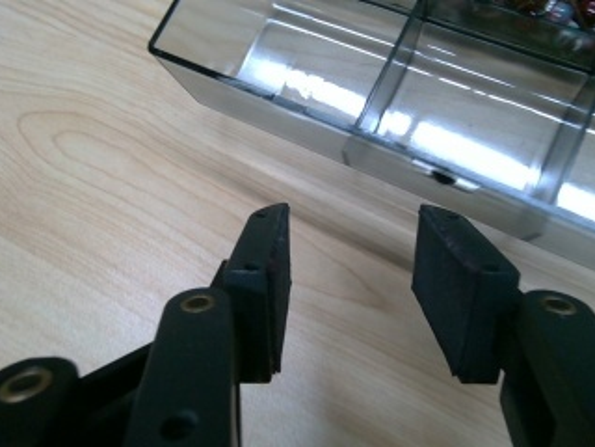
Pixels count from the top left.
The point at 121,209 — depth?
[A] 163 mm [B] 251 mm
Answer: [A]
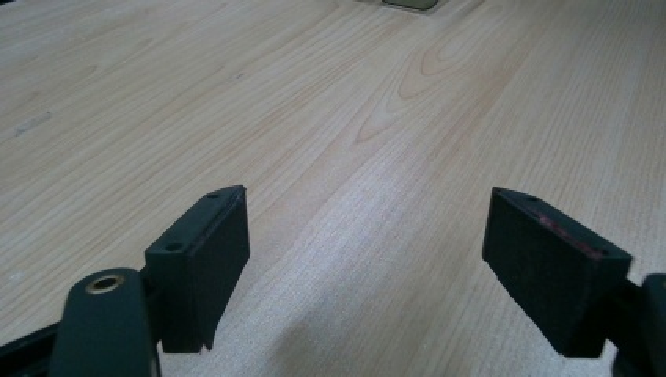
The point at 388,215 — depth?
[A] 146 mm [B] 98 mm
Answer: [A]
